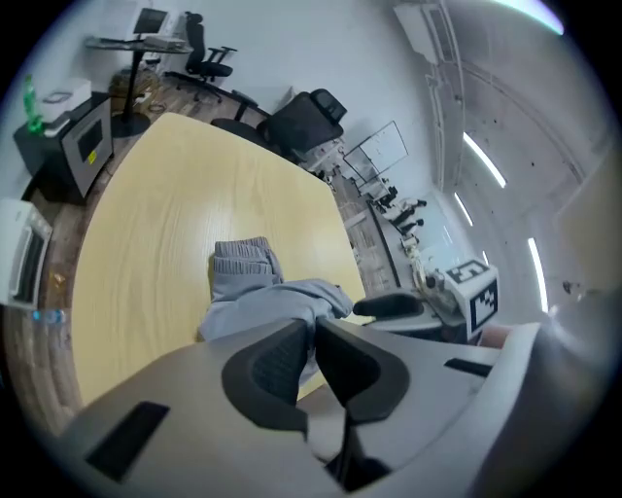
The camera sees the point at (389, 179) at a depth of 4.7 m.
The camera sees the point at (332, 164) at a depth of 3.1 m.
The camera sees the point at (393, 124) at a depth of 2.4 m.
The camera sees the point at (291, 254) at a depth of 0.3 m.
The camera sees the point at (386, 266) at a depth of 0.9 m.
